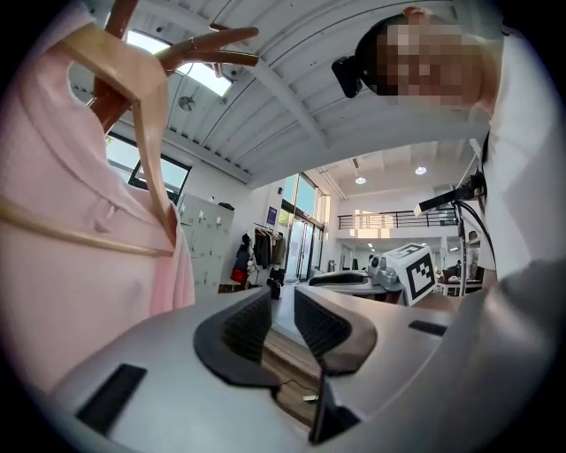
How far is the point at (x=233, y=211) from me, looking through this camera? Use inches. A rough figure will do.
The camera sees the point at (x=233, y=211) at a depth of 89 inches.
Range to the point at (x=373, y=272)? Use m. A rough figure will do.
Along the camera's viewing axis, the point at (x=373, y=272) is 0.19 meters out.
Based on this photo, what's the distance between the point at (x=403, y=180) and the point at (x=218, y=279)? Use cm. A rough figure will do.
The point at (x=403, y=180) and the point at (x=218, y=279) are 561 centimeters apart.
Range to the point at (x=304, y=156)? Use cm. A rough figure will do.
Looking through the camera, the point at (x=304, y=156) is about 208 centimeters away.
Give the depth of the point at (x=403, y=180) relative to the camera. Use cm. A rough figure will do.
The point at (x=403, y=180) appears at a camera distance of 328 centimeters.
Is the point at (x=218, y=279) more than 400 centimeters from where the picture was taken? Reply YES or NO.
NO
